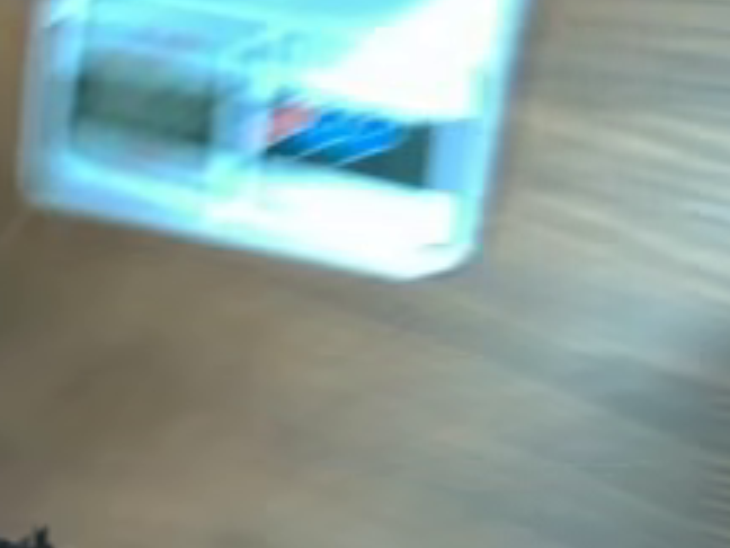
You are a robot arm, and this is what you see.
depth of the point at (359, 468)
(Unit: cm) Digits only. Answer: 35.6
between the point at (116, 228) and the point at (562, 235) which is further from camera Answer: point at (116, 228)
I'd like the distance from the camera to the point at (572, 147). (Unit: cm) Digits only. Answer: 32.9
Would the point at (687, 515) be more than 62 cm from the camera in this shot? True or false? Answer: False.
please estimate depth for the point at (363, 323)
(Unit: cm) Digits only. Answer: 35.5
